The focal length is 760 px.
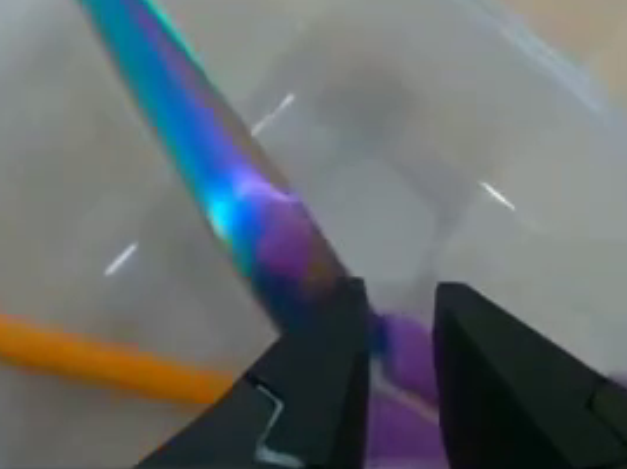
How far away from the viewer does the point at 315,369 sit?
7.8cm

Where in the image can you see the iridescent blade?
(163,125)

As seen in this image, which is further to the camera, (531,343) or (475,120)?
(475,120)

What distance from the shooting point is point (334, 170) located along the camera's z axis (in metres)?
0.175

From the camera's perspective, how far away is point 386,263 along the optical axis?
0.172 metres

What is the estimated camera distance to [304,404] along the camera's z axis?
7.1 cm

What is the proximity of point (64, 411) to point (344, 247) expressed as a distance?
66 mm

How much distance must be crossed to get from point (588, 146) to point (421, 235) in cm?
5.5

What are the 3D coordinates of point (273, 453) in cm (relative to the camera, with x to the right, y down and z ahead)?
(-0.3, 1.7, 6.2)

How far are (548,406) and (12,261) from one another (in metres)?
0.116

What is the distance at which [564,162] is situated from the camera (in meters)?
0.192

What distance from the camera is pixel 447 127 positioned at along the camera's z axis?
18.5 cm

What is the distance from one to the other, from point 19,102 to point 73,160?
0.67 inches

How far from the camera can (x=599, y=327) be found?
18.4 cm

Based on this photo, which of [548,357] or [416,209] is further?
[416,209]

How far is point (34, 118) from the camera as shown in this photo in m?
0.160

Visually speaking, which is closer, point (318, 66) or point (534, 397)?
point (534, 397)

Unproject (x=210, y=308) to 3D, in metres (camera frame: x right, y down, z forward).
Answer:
(-0.021, 0.015, 0.160)
